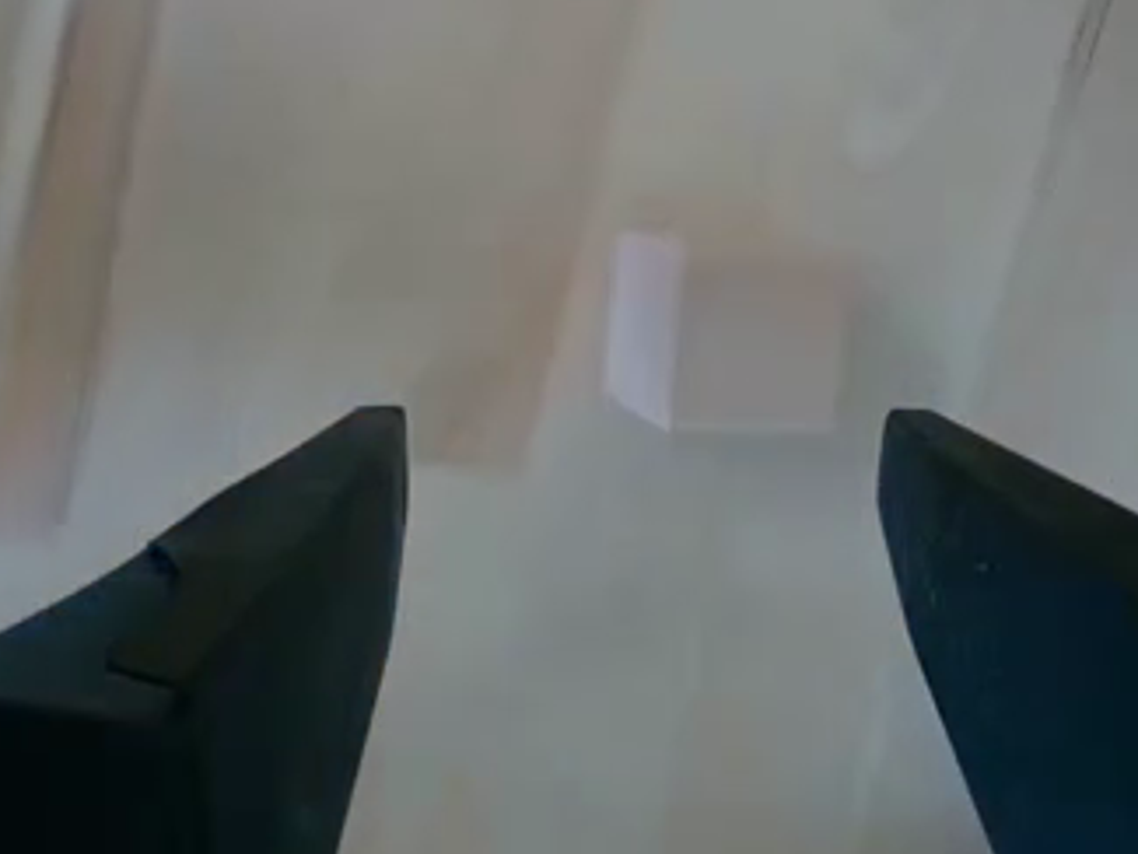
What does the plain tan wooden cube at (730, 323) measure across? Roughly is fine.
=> roughly 3 cm
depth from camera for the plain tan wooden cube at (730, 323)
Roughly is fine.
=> About 21 cm from the camera.
